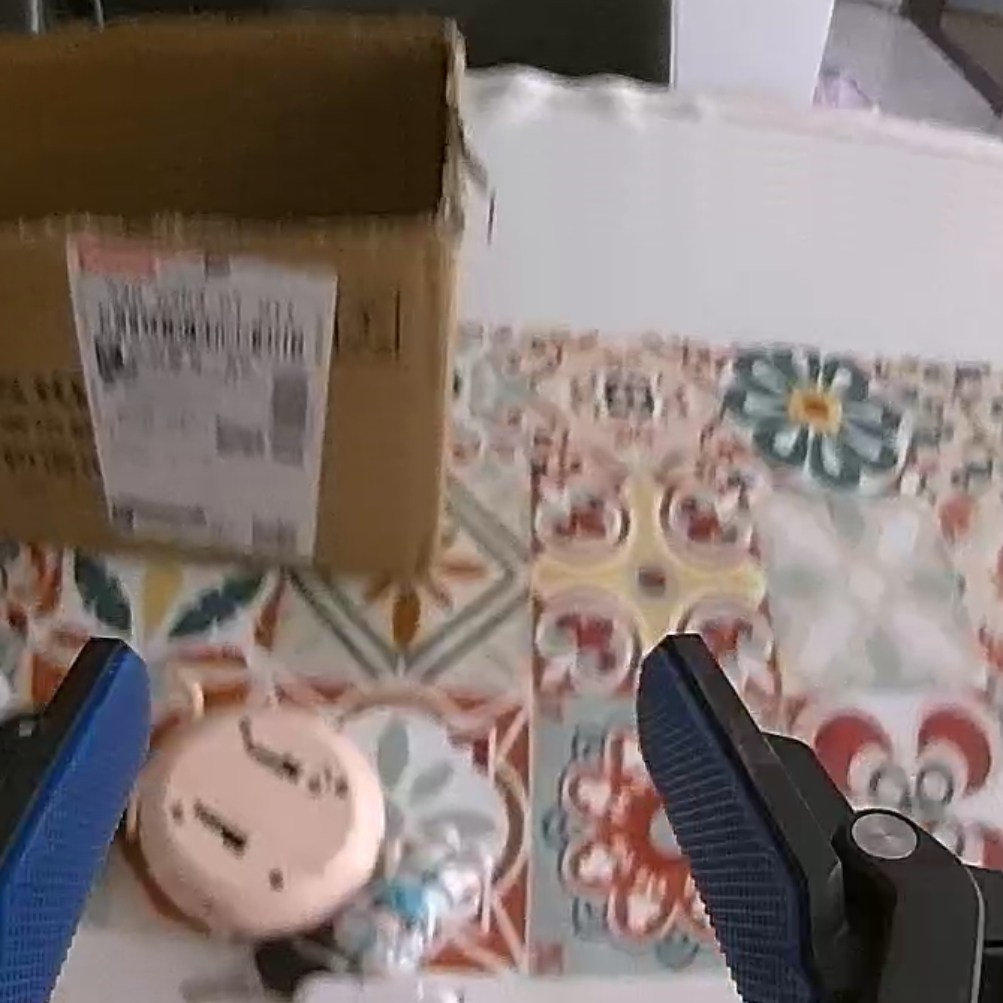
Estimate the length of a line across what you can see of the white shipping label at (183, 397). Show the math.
True span ~ 7.3 cm
Edges: (87, 389), (323, 410)
Span in the image = sqrt((323 - 87)**2 + (410 - 389)**2) = 237 px
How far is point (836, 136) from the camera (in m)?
0.60
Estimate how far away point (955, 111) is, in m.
2.42
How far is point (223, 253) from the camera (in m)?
0.23
